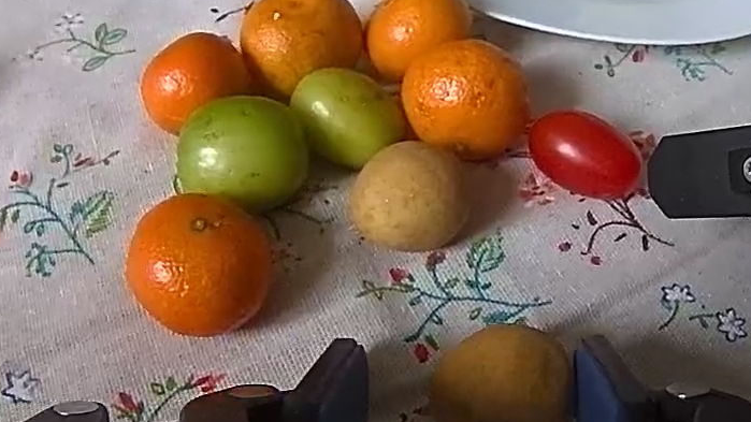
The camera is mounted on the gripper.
Moving sideways, through which edge could the brown longan leave the frame only after the longer trip: right or left?
Answer: left
Cutting away the image from the top down, is the brown longan gone before the brown fruit @ (409, 197)?
Answer: no
Which side of the photo is the brown longan not on, right or left?
Answer: left
